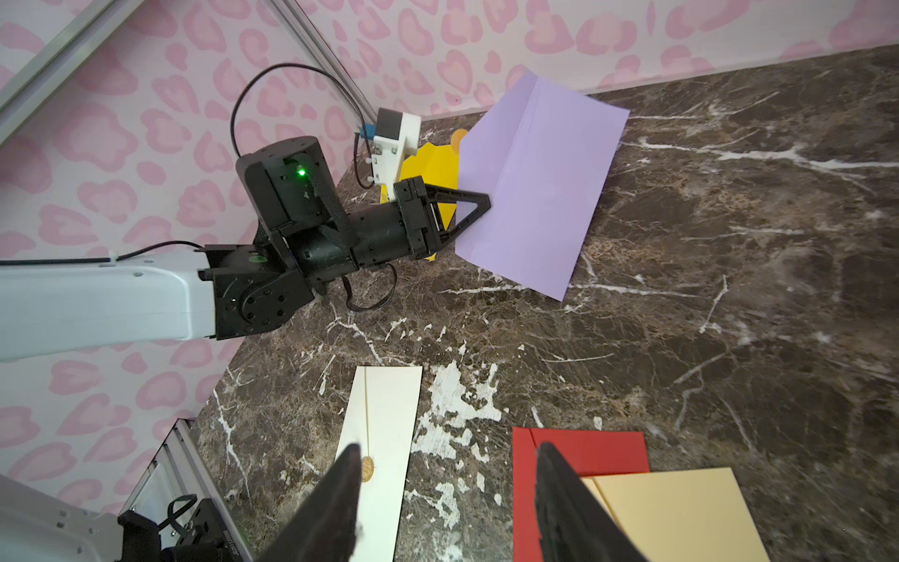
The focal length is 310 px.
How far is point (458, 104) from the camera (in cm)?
63.1
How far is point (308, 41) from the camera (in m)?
0.634
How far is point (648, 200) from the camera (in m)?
0.343
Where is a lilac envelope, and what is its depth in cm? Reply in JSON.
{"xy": [538, 149], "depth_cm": 35.7}
